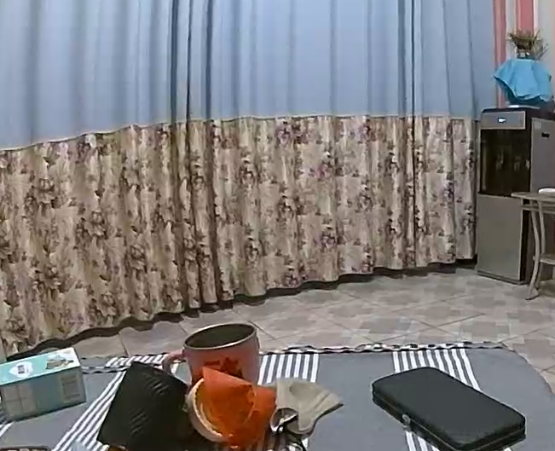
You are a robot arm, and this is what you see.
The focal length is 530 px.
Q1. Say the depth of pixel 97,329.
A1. 8.2 ft

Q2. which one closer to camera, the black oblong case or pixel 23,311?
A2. The black oblong case

